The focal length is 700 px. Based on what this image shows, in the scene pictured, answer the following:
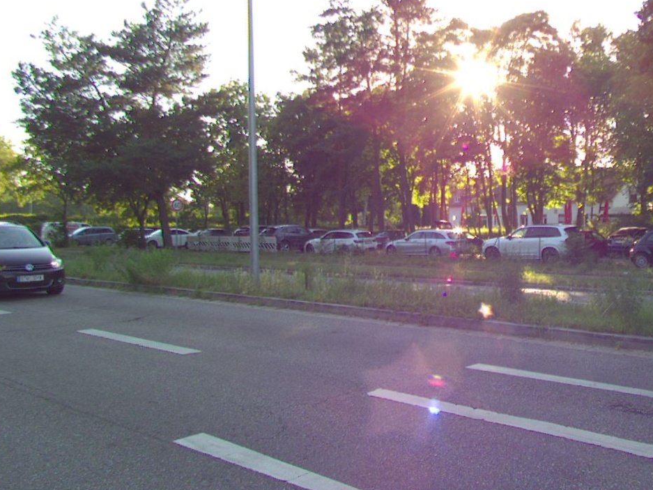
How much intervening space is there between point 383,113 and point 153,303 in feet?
119

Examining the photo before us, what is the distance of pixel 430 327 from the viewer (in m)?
9.70

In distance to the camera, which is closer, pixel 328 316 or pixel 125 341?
pixel 125 341

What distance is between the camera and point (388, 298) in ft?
38.6

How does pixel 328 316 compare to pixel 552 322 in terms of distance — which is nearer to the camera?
pixel 552 322

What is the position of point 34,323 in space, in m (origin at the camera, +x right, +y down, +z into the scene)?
(-4.43, 1.16, 11.81)

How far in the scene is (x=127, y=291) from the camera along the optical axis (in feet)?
54.9

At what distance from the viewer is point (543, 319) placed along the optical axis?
28.4 ft

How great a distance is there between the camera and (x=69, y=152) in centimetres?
4469

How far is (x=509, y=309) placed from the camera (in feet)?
31.1

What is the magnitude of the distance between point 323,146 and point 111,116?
1698 centimetres

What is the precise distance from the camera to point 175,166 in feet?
128

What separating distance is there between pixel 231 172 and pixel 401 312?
178 ft

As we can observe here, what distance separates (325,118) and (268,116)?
12.9 meters

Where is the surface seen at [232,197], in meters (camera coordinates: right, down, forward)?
(-8.48, -4.35, 67.28)

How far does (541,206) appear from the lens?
45801 mm

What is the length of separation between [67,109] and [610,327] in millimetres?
35688

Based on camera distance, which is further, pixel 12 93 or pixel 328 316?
pixel 12 93

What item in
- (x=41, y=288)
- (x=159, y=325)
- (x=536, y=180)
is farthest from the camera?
(x=536, y=180)

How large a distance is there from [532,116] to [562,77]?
3754 millimetres

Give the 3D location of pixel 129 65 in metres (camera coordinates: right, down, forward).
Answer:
(-10.74, -9.82, 41.05)

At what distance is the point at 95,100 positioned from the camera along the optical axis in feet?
148

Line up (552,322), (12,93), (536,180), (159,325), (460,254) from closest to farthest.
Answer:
(552,322), (159,325), (460,254), (12,93), (536,180)
